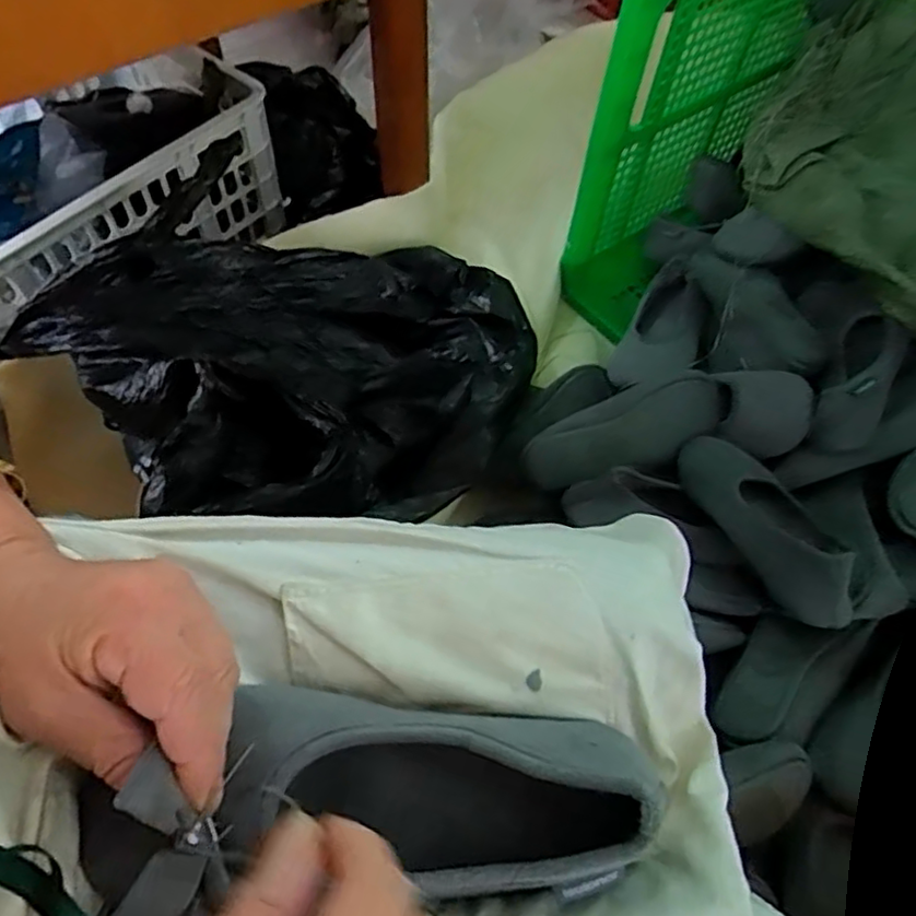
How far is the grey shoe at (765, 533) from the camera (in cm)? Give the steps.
Edges: (681, 450), (852, 618)
Actual size across the line of sight ≈ 23.6 cm
Apparent size = √((852 − 681)² + (618 − 450)²) = 240 px
Focal length ≈ 700 px
Depth = focal length × actual size / apparent size = 700 × 23.6 / 240 = 68.8 cm
